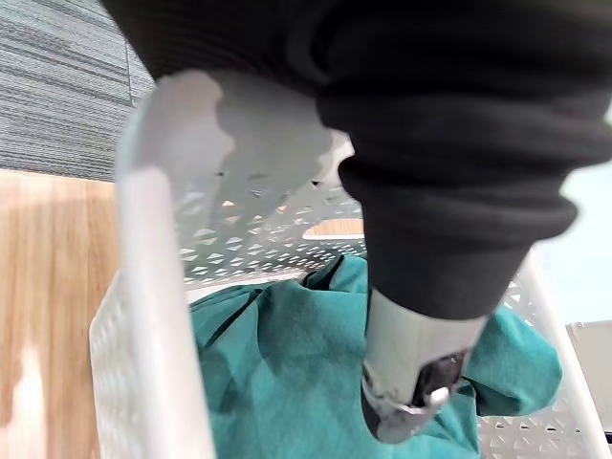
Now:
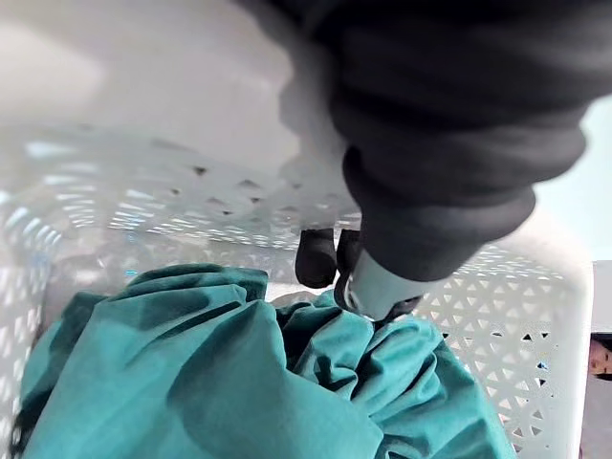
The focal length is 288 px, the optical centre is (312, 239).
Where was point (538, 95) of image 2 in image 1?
on the gripper
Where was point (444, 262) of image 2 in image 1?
on the gripper
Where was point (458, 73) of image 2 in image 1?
on the gripper
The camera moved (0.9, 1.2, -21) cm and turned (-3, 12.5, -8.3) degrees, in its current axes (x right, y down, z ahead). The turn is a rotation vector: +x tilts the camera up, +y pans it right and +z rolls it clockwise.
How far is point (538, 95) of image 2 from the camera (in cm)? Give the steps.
Same point in image 1: it moves with the camera, so can't triangulate
Estimated depth: about 3.7 cm
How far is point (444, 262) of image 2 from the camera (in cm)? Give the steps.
Same point in image 1: it moves with the camera, so can't triangulate
Estimated depth: about 6.7 cm
